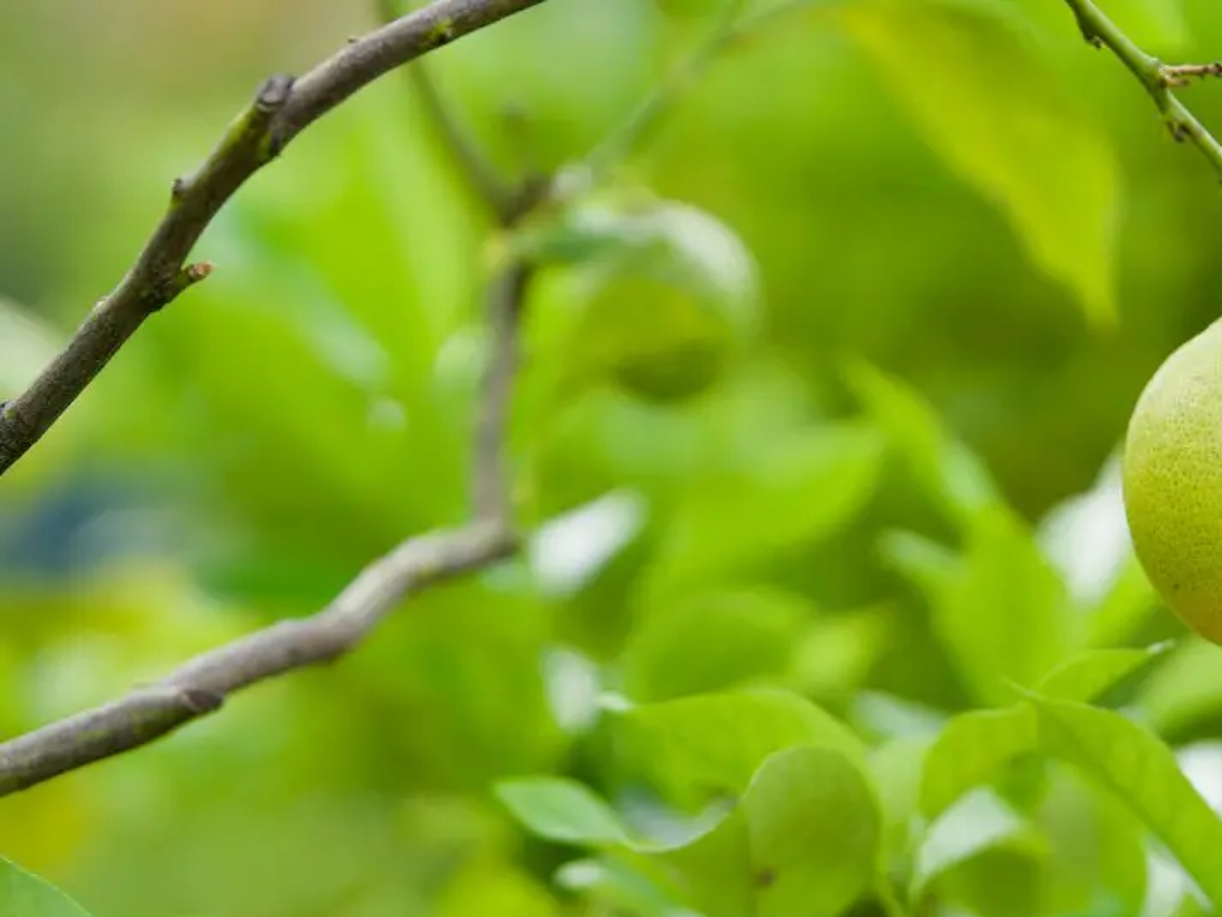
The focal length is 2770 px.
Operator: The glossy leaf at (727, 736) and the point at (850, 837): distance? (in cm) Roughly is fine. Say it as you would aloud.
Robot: Four centimetres
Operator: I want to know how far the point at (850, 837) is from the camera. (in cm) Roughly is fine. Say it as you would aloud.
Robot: Sixty-one centimetres
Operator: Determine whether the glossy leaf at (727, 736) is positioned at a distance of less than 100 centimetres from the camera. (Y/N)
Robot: Y
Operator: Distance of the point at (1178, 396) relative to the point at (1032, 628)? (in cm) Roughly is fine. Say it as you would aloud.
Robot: Twenty-four centimetres
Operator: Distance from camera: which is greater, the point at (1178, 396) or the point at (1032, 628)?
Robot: The point at (1032, 628)
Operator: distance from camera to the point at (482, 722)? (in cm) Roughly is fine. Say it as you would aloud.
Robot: Eighty-three centimetres
